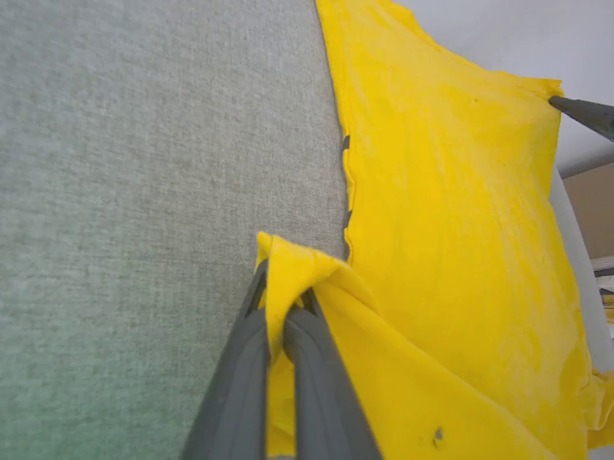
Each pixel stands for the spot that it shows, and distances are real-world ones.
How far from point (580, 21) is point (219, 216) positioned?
0.720 metres

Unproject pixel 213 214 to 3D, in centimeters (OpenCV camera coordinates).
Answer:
(-3.4, -0.6, 11.5)

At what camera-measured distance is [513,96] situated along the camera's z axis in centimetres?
31.7

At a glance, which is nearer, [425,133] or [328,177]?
[328,177]

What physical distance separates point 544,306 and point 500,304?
0.083 metres

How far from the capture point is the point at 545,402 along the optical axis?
23.5cm

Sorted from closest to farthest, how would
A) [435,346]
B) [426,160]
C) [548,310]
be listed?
[435,346], [426,160], [548,310]

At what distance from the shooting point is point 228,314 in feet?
0.362

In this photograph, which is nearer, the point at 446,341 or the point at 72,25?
the point at 72,25

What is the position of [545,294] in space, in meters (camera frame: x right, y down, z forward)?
(0.205, 0.055, 0.279)

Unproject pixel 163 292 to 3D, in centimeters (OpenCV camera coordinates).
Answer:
(-4.6, 2.0, 9.9)

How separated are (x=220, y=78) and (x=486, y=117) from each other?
25.3 cm

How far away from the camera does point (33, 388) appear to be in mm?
76

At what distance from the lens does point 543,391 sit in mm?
236

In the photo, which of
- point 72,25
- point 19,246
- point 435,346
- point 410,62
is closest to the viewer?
point 19,246

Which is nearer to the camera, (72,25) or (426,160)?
(72,25)

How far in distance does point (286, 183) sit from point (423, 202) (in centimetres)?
9.5

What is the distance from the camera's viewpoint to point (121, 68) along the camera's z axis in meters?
0.109

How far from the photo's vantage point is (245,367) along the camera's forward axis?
0.211 feet

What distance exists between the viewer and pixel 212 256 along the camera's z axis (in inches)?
4.38

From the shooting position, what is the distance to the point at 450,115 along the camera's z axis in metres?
0.252

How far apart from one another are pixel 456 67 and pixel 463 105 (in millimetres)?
49

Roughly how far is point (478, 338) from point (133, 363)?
0.618 ft
